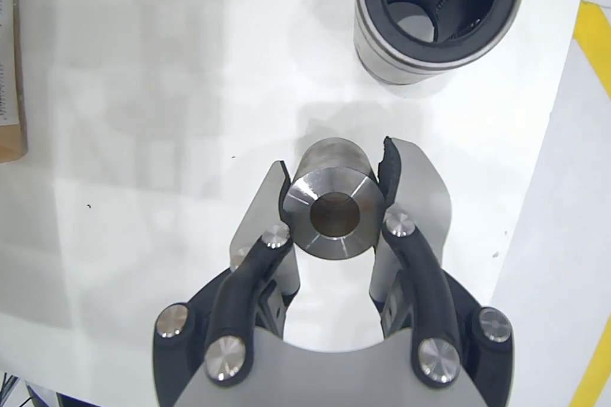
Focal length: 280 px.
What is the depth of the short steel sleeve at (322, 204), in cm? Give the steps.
True size ≈ 3.3 cm
Opposite edges: (288, 219), (376, 182)
Apparent size = sqrt((376 - 288)^2 + (219 - 182)^2) = 95 px
Depth = focal length * true size / apparent size = 280 * 3.3 / 95 = 9.7 cm
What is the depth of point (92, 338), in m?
0.203
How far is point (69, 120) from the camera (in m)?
0.170
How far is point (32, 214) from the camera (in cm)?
18.4
